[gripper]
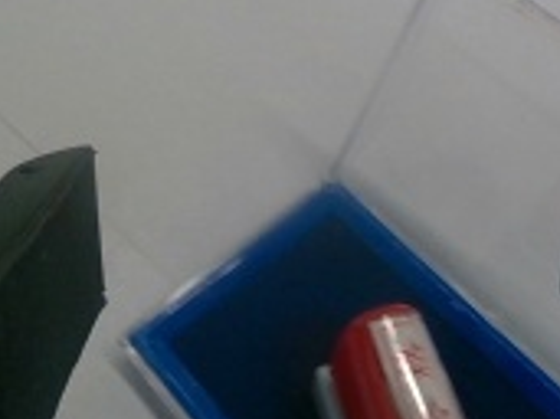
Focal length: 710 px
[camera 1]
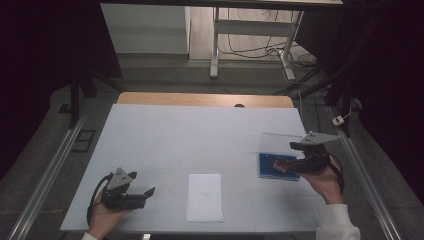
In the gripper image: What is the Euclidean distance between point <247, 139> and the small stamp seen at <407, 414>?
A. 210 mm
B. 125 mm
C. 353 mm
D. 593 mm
B. 125 mm
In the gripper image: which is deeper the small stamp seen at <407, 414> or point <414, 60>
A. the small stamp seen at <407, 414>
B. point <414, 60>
B. point <414, 60>
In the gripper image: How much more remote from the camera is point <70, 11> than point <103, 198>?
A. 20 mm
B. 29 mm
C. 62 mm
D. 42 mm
D. 42 mm
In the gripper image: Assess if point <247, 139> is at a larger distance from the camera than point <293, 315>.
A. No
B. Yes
B. Yes
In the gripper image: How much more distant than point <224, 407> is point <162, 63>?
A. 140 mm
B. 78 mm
B. 78 mm
